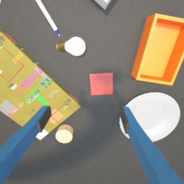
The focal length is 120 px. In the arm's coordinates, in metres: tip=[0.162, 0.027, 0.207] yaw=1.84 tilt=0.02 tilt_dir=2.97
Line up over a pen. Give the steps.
Pen: at (47, 16)
Going straight down, the gripper lands at: (91, 69)
Offset right in the image: about -0.085 m
Offset up in the image: about 0.103 m
Image right, in the arm's axes = (cos(yaw), sin(yaw)) = (cos(1.84), sin(1.84)) = (-0.266, 0.964)
Image up, in the arm's axes = (-sin(yaw), cos(yaw)) = (-0.964, -0.266)
Move = offset right * image right + offset up * image up = -0.085 * (-0.266, 0.964) + 0.103 * (-0.964, -0.266) = (-0.077, -0.109) m
Goal = tip + move = (0.162, 0.027) + (-0.077, -0.109) = (0.085, -0.082) m
Length of the move = sqrt((-0.077)^2 + (-0.109)^2) = 0.133 m
Already lined up (within 0.02 m)? 0.133 >= 0.02, so no
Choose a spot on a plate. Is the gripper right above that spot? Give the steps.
Plate: at (155, 114)
Going straight down, the gripper lands at: (91, 69)
Offset right in the image: about 0.170 m
Offset up in the image: about -0.122 m
Image right, in the arm's axes = (cos(yaw), sin(yaw)) = (cos(1.84), sin(1.84)) = (-0.266, 0.964)
Image up, in the arm's axes = (-sin(yaw), cos(yaw)) = (-0.964, -0.266)
Move = offset right * image right + offset up * image up = 0.170 * (-0.266, 0.964) + (-0.122) * (-0.964, -0.266) = (0.072, 0.196) m
Goal = tip + move = (0.162, 0.027) + (0.072, 0.196) = (0.234, 0.223) m
Length of the move = sqrt(0.072^2 + 0.196^2) = 0.209 m
Lined up (within 0.02 m)? 0.209 >= 0.02, so no
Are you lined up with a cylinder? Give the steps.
Cylinder: at (65, 134)
Going straight down, the gripper lands at: (91, 69)
Offset right in the image: about -0.071 m
Offset up in the image: about -0.171 m
Image right, in the arm's axes = (cos(yaw), sin(yaw)) = (cos(1.84), sin(1.84)) = (-0.266, 0.964)
Image up, in the arm's axes = (-sin(yaw), cos(yaw)) = (-0.964, -0.266)
Move = offset right * image right + offset up * image up = -0.071 * (-0.266, 0.964) + (-0.171) * (-0.964, -0.266) = (0.184, -0.023) m
Goal = tip + move = (0.162, 0.027) + (0.184, -0.023) = (0.346, 0.004) m
Length of the move = sqrt(0.184^2 + (-0.023)^2) = 0.185 m
Lined up (within 0.02 m)? 0.185 >= 0.02, so no
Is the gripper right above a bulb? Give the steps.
Bulb: at (73, 46)
Going straight down, the gripper lands at: (91, 69)
Offset right in the image: about -0.034 m
Offset up in the image: about 0.050 m
Image right, in the arm's axes = (cos(yaw), sin(yaw)) = (cos(1.84), sin(1.84)) = (-0.266, 0.964)
Image up, in the arm's axes = (-sin(yaw), cos(yaw)) = (-0.964, -0.266)
Move = offset right * image right + offset up * image up = -0.034 * (-0.266, 0.964) + 0.050 * (-0.964, -0.266) = (-0.039, -0.046) m
Goal = tip + move = (0.162, 0.027) + (-0.039, -0.046) = (0.123, -0.019) m
Length of the move = sqrt((-0.039)^2 + (-0.046)^2) = 0.060 m
Lined up (within 0.02 m)? 0.060 >= 0.02, so no
